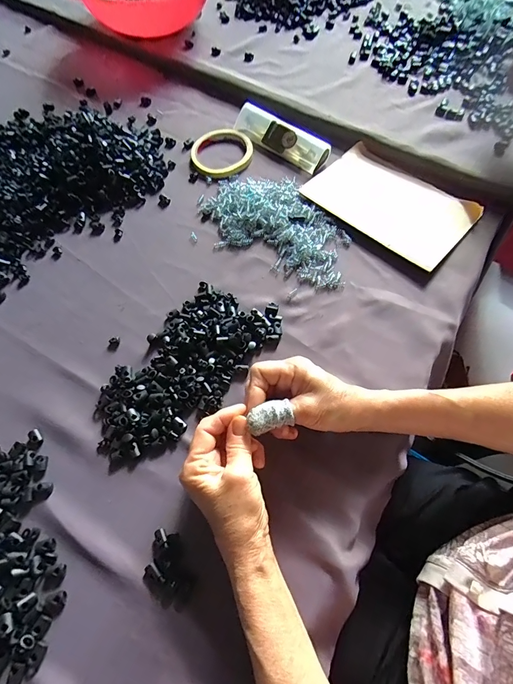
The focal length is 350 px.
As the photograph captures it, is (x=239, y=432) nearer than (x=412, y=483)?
Yes

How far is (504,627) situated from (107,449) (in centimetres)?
36.3

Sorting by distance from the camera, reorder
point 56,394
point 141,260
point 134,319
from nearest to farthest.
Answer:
point 56,394, point 134,319, point 141,260

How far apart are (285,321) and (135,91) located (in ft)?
1.696

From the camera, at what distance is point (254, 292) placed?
43.2 centimetres

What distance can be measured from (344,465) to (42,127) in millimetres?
646

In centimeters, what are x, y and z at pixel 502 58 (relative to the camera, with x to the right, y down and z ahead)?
(42.9, -49.1, 64.3)

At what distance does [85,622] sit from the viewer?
0.910ft

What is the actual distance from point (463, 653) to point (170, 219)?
55.2cm

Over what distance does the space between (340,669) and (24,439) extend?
0.367 m

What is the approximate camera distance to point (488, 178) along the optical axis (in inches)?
19.95

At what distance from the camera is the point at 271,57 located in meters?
0.654

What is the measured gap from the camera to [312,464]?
0.325 m

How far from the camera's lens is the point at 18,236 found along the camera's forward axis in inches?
18.35

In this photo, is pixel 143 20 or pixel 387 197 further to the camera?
pixel 143 20

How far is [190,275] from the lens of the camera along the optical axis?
0.448 meters

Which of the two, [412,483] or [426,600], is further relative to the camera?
[412,483]

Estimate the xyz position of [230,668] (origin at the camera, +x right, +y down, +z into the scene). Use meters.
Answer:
(-0.020, 0.252, 0.252)

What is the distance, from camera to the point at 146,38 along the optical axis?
26.75 inches

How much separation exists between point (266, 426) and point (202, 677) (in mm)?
198

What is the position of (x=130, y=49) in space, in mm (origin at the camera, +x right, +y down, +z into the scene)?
(-231, -535, 695)

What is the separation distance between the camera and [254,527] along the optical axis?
0.841 feet

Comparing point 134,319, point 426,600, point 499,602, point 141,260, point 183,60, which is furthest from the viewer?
point 183,60
